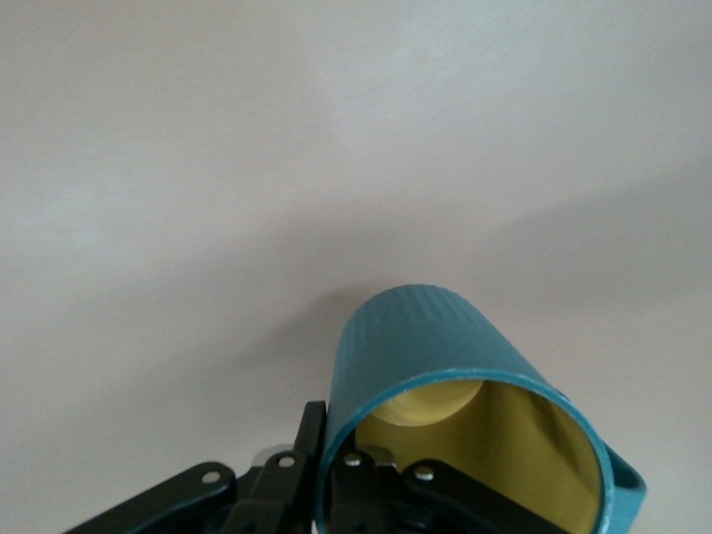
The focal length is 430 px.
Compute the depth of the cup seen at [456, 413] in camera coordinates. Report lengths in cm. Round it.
About 21 cm.
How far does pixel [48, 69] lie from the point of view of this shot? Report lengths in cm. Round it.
About 29 cm.
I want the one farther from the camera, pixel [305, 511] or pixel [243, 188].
Pixel [243, 188].
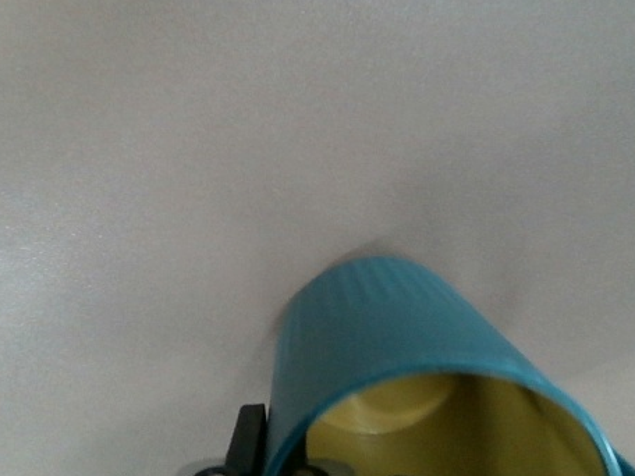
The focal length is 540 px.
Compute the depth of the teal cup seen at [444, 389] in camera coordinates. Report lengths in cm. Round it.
About 21 cm.
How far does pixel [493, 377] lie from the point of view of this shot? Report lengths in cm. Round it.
About 18 cm.
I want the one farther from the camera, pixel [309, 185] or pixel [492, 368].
Pixel [309, 185].
